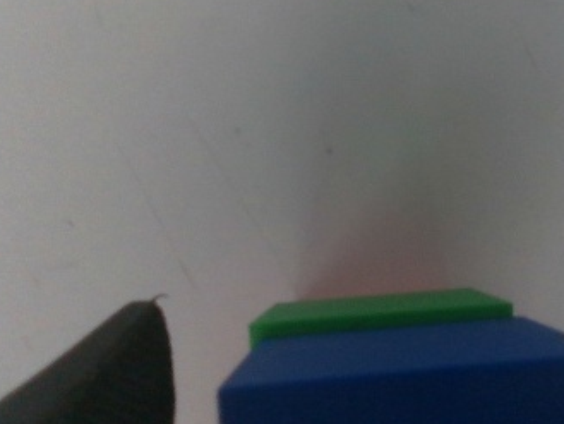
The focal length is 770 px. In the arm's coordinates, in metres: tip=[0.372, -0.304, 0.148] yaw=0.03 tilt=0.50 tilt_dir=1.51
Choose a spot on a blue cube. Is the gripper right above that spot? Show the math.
Blue cube: pixel (420, 393)
Going straight down, the gripper lands at: (391, 296)
Error right in the picture ≈ 0.001 m
Error up in the picture ≈ -0.011 m
Picture right, in the arm's axes = (cos(yaw), sin(yaw)) = (cos(0.03), sin(0.03)) = (1.000, 0.030)
Picture up, in the arm's axes = (-sin(yaw), cos(yaw)) = (-0.030, 1.000)
Move = error right × picture right + error up × picture up = 0.001 × (1.000, 0.030) + (-0.011) × (-0.030, 1.000) = (0.001, -0.011) m
Goal = tip + move = (0.372, -0.304) + (0.001, -0.011) = (0.373, -0.315) m
Distance to move = √(0.001² + (-0.011)²) = 0.011 m
Lined up (within 0.02 m)? 0.011 < 0.02, so yes
